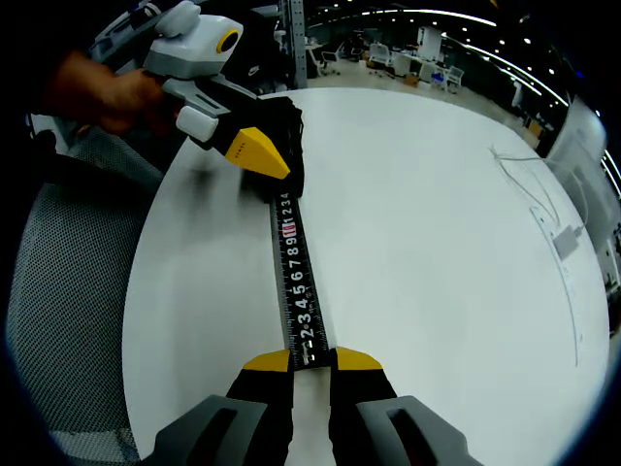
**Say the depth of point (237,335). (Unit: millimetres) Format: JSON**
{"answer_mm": 129}

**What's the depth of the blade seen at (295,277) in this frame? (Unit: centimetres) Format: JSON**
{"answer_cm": 12.6}

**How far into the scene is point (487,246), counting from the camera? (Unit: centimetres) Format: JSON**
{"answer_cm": 15.2}

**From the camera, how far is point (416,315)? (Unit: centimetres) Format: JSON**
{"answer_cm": 13.0}

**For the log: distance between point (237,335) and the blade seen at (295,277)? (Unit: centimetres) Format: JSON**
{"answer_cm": 6.1}

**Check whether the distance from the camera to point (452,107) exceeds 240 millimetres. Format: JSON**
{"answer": true}

